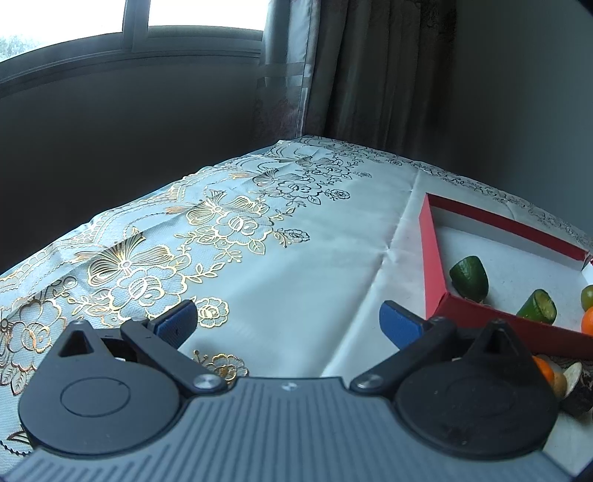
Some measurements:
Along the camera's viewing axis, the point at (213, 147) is 74.9 cm out.
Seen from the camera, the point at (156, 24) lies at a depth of 50.4 cm.
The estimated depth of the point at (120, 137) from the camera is 58.6 cm.
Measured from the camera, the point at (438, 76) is 96.9 cm away.
